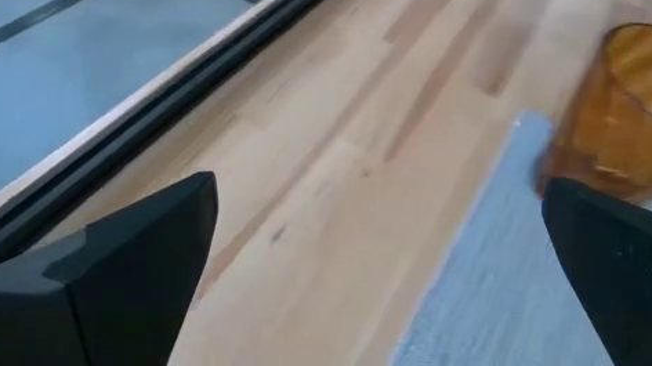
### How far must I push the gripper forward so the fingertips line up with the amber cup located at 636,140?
4.8 inches.

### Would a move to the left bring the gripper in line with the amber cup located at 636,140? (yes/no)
No.

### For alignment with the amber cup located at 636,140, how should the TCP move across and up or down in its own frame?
Right: 5.6 inches, down: 1.3 inches.

